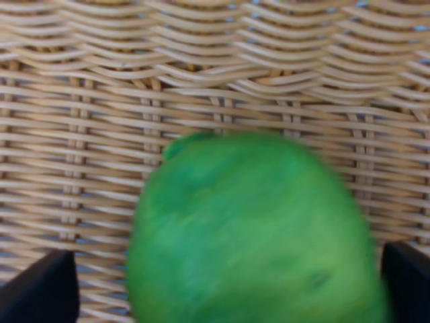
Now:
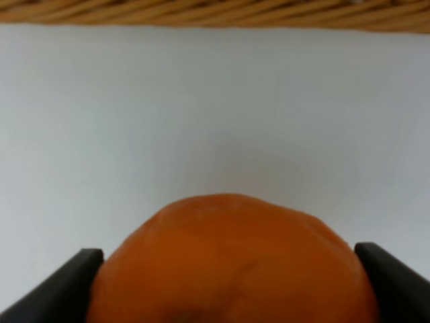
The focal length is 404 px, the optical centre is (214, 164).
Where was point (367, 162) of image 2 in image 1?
out of view
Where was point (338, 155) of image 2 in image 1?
out of view
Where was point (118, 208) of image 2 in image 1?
out of view
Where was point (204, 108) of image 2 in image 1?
out of view
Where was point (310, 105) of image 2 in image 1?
out of view
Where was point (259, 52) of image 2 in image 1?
out of view
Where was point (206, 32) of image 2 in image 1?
out of view
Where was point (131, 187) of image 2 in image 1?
out of view
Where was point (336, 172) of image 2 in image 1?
out of view
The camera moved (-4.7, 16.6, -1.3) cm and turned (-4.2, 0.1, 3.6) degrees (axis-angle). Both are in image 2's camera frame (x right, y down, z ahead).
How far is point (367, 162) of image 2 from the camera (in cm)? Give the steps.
Match in image 1: out of view, so can't triangulate
Depth ≈ 20.0 cm
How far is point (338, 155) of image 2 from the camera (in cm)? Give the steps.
Match in image 1: out of view, so can't triangulate
Depth ≈ 19.9 cm
